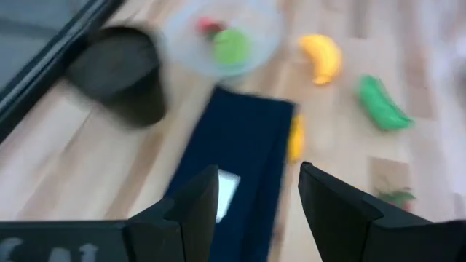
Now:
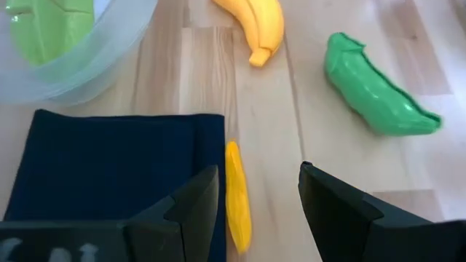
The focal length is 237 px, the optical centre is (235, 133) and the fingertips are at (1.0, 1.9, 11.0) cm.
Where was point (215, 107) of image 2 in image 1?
[293, 100]
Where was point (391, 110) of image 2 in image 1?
[384, 113]
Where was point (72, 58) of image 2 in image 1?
[235, 64]
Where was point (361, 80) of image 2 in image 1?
[371, 97]
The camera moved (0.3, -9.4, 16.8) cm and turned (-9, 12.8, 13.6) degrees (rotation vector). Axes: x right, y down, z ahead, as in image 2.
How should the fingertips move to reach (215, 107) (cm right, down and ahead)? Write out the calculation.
Same point in image 1: (293, 100)
Lens distortion: small
Corrected for the turn = (293, 100) rotated by (9, -12.8, -13.6) degrees = (227, 56)
Shift in y = 56 − 107 = -51 px
Pixels from centre = 56 − 133 = -77 px
Depth = (focal length × move down − pixels from centre × move ahead) ÷ shift = (237 × (-9.4) − (-77) × 16.8) ÷ (-51) = (-2227.8 − (-1293.6)) ÷ (-51) = -934.2 ÷ (-51) = 18.3 cm
Right of the camera = (x − centre x) × depth ÷ focal length = (215 − 235) × 18.3 ÷ 237 = -1.5 cm
Down from the camera = (y − centre y) × depth ÷ focal length = (107 − 133) × 18.3 ÷ 237 = -2.0 cm
Offset = (right, down, depth) − fingertips = (-1.5, -2.0, 18.3) − (1.0, 1.9, 11.0) = (-2.5, -3.9, 7.3) cm
Between the fingers? no
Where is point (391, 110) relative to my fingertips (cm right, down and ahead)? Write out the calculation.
Same point in image 1: (384, 113)
Lens distortion: small
Corrected for the turn = (384, 113) rotated by (9, -12.8, -13.6) degrees = (310, 52)
Shift in x = 310 − 391 = -81 px
Pixels from centre = 310 − 235 = 75 px
Depth = (focal length × move right − pixels from centre × move ahead) ÷ shift = (237 × 0.3 − 75 × 16.8) ÷ (-81) = (71.1 − 1260) ÷ (-81) = -1188.9 ÷ (-81) = 14.7 cm
Right of the camera = (x − centre x) × depth ÷ focal length = (391 − 235) × 14.7 ÷ 237 = 9.7 cm
Down from the camera = (y − centre y) × depth ÷ focal length = (110 − 133) × 14.7 ÷ 237 = -1.4 cm
Offset = (right, down, depth) − fingertips = (9.7, -1.4, 14.7) − (1.0, 1.9, 11.0) = (8.7, -3.3, 3.7) cm
Between the fingers? no
